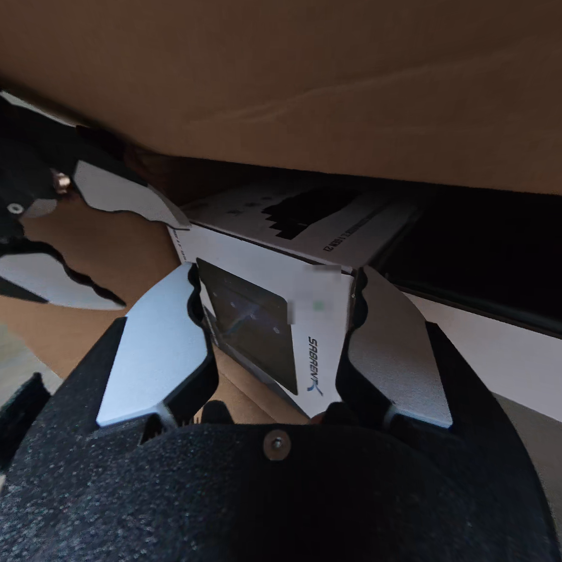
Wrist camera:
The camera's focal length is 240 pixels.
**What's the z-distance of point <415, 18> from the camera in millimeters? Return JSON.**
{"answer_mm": 46}

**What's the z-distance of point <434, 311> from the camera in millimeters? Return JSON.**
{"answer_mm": 124}

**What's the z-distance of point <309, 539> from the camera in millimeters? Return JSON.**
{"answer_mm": 38}

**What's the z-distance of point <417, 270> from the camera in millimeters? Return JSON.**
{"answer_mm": 133}

